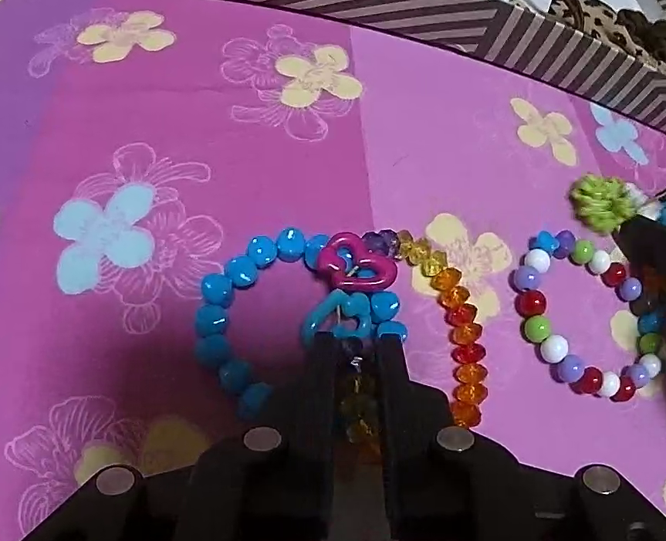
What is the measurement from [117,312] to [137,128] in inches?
2.76

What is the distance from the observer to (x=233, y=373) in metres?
0.126

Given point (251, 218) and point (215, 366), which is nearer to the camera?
point (215, 366)

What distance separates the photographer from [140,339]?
0.423ft

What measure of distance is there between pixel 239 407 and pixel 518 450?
8.5cm

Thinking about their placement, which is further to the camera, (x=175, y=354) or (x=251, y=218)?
(x=251, y=218)

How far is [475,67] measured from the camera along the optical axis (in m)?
0.207

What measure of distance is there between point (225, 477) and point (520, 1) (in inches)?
11.70

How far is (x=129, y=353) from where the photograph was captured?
126 millimetres

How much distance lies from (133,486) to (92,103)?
148 millimetres

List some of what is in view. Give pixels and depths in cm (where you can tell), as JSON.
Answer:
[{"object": "blue heart charm", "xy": [344, 309], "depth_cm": 13.8}, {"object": "multicolour round-bead bracelet", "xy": [576, 319]}]

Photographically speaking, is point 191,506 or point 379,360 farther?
point 379,360

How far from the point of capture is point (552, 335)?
5.75 inches

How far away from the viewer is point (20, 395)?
0.374 feet

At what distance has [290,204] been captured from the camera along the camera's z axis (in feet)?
0.513

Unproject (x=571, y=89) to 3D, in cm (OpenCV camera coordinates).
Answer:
(12.4, -9.3, 21.2)

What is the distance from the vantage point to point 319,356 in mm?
107

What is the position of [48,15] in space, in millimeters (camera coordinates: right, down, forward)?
(-141, -120, 176)
